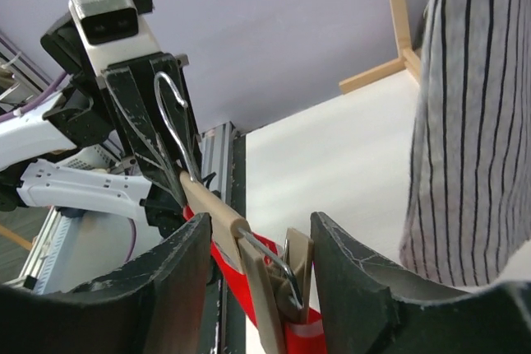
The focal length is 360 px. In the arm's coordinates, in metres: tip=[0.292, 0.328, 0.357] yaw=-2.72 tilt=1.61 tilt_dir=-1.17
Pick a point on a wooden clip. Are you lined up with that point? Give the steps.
Wooden clip: pixel (279, 284)
Spot straight below the gripper: below the picture
Offset right in the picture ≈ 0.004 m
Offset up in the picture ≈ -0.025 m, after correcting for the viewing angle (in raw pixels, the point is above the landing spot)
Picture right, in the arm's axes = (cos(yaw), sin(yaw)) = (cos(-2.72), sin(-2.72)) = (-0.912, -0.409)
Picture up, in the arm's axes = (-sin(yaw), cos(yaw)) = (0.409, -0.912)
Move = offset right · picture right + offset up · picture up = 0.004 · (-0.912, -0.409) + (-0.025) · (0.409, -0.912) = (-0.014, 0.021) m
New position = tip + move = (0.292, 0.328) + (-0.014, 0.021) = (0.278, 0.349) m
Length of the move = √((-0.014)² + 0.021²) = 0.025 m
Lined up (within 0.02 m)? 0.025 ≥ 0.02, so no
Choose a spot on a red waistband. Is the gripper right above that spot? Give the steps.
Red waistband: pixel (307, 342)
Spot straight below the gripper: below the picture
Offset right in the picture ≈ 0.010 m
Offset up in the picture ≈ -0.045 m, after correcting for the viewing angle (in raw pixels, the point is above the landing spot)
Picture right, in the arm's axes = (cos(yaw), sin(yaw)) = (cos(-2.72), sin(-2.72)) = (-0.912, -0.409)
Picture up, in the arm's axes = (-sin(yaw), cos(yaw)) = (0.409, -0.912)
Move = offset right · picture right + offset up · picture up = 0.010 · (-0.912, -0.409) + (-0.045) · (0.409, -0.912) = (-0.028, 0.037) m
New position = tip + move = (0.292, 0.328) + (-0.028, 0.037) = (0.264, 0.365) m
Length of the move = √((-0.028)² + 0.037²) = 0.046 m
Lined up (within 0.02 m)? 0.046 ≥ 0.02, so no
